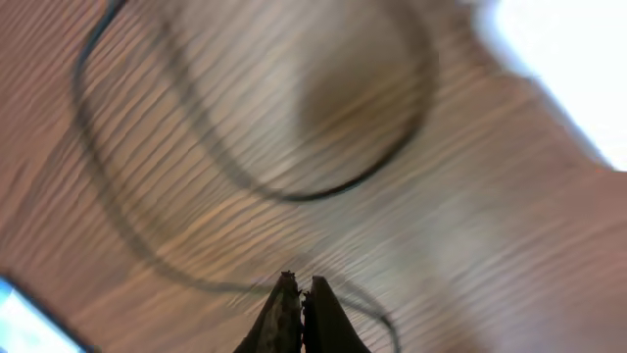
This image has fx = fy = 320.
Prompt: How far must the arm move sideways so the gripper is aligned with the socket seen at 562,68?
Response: 5.6 inches right

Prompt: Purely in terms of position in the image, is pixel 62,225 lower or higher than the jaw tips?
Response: higher

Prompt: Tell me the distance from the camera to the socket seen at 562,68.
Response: 7.1 inches

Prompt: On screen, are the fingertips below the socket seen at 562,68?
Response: yes

